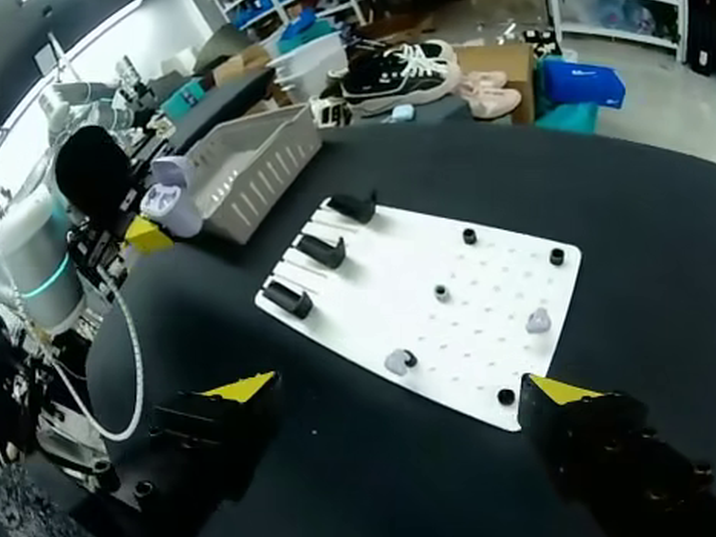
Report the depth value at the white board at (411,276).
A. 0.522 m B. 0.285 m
B. 0.285 m
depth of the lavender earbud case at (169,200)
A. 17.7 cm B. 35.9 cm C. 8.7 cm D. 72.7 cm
A. 17.7 cm
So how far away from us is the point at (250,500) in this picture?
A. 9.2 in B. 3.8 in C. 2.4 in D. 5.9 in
A. 9.2 in
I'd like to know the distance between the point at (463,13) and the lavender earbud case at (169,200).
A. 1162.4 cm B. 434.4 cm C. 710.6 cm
B. 434.4 cm
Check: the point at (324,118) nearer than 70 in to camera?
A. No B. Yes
B. Yes
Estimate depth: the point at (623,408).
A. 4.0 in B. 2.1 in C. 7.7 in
B. 2.1 in
